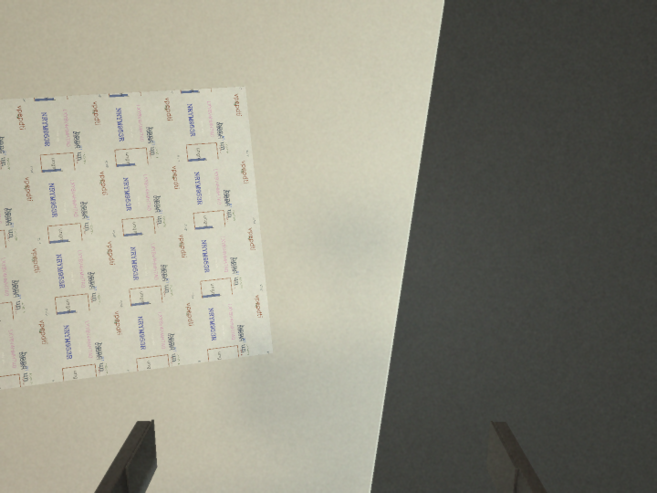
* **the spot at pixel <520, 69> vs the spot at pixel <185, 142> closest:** The spot at pixel <185, 142>.
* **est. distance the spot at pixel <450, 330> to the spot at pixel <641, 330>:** 0.52 m.
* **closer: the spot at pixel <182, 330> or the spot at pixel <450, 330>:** The spot at pixel <182, 330>.
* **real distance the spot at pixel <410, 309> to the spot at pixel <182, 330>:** 1.01 m.
